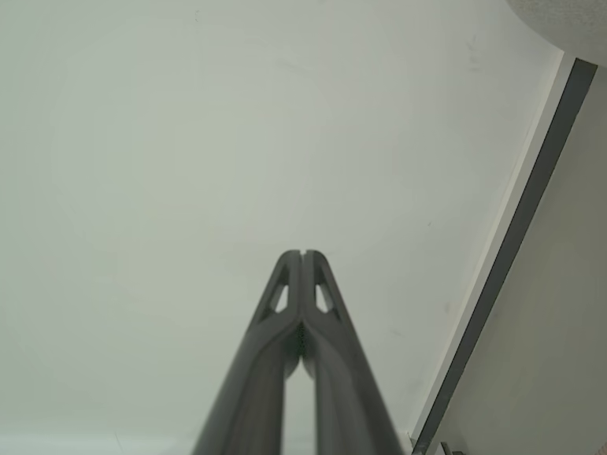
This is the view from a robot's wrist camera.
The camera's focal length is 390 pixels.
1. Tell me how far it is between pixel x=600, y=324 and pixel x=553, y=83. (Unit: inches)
Somewhere around 14.9 inches.
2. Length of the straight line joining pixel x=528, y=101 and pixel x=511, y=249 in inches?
Somewhere around 11.2 inches.
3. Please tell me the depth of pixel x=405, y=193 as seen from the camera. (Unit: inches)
Estimated at 27.0 inches.
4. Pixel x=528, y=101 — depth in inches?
24.4 inches.
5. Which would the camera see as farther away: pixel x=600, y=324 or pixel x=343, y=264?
That would be pixel x=343, y=264.
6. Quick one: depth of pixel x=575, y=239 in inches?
Somewhere near 24.7 inches.
